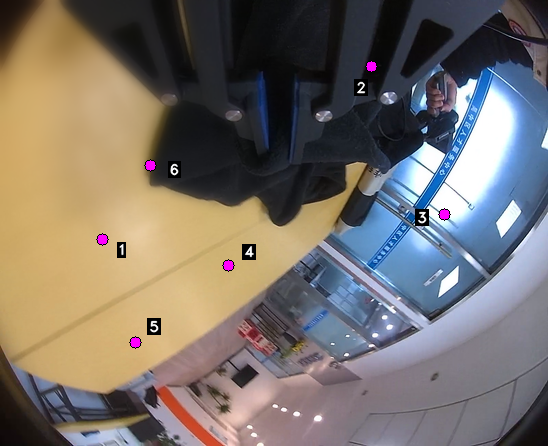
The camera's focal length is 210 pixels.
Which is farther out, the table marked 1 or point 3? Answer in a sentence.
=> Comparing the table marked 1 with point 3, the object at greater depth is point 3.
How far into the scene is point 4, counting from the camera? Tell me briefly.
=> Point 4 lies at roughly 36.9 cm from the camera.
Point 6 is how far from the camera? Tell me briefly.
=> The camera is separated from point 6 by 14.8 cm.
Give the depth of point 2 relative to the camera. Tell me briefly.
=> The camera sees point 2 at a depth of 6.1 cm.
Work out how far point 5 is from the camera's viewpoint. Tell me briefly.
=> By my estimate, point 5 is 26.3 cm from the camera.
